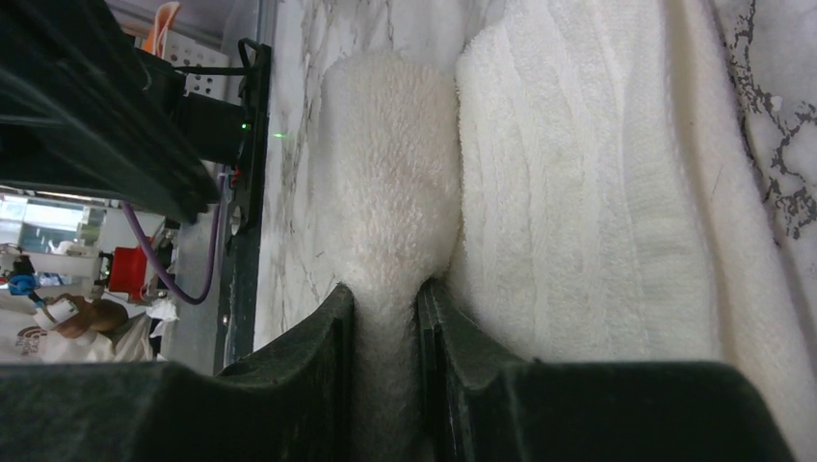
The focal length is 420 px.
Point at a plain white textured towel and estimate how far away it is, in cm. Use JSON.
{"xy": [617, 265], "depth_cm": 10.1}
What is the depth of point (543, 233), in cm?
11.8
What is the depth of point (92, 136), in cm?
9.4
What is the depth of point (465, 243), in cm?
14.2
